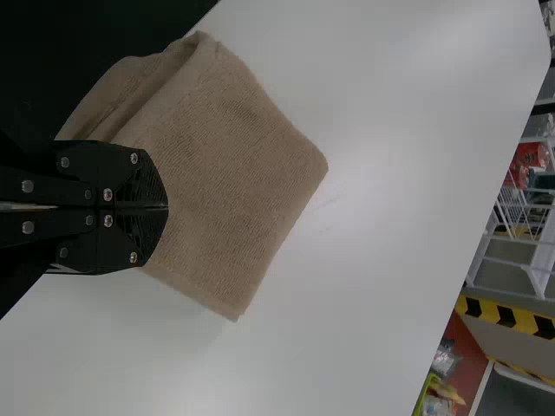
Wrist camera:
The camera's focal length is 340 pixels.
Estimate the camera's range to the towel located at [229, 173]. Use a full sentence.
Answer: The towel located at [229, 173] is at a depth of 11.0 inches.
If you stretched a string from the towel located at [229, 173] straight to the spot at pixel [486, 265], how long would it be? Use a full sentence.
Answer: The real-world distance between the towel located at [229, 173] and the spot at pixel [486, 265] is approximately 94.5 inches.
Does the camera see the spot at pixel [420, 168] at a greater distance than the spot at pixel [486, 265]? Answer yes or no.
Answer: no
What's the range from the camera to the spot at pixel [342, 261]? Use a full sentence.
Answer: From the viewpoint of this photo, the spot at pixel [342, 261] is 17.0 inches away.
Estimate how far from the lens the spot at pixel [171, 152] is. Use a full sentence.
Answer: From the viewpoint of this photo, the spot at pixel [171, 152] is 10.0 inches away.
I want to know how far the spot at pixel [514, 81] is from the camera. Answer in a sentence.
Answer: The distance from the camera to the spot at pixel [514, 81] comes out to 27.9 inches.
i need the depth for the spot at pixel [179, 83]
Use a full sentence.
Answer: Seen from the camera, the spot at pixel [179, 83] lies at a depth of 10.1 inches.
